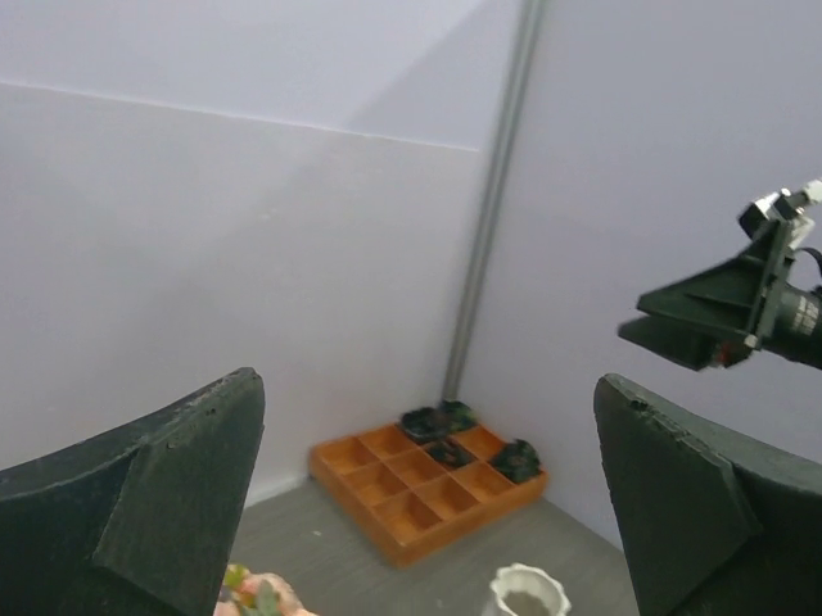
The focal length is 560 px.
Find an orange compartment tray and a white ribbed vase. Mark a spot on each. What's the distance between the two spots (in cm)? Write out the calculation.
Orange compartment tray: at (418, 503), depth ≈ 89.3 cm
White ribbed vase: at (520, 578), depth ≈ 52.2 cm
Gap across the image ≈ 12.3 cm
Depth gap = 89.3 − 52.2 = 37.1 cm
Total distance = √(gap across the image² + depth gap²) = √(12.3² + 37.1²) = 39.1 cm
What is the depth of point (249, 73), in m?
0.66
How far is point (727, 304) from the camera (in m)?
0.41
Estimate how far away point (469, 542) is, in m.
0.88
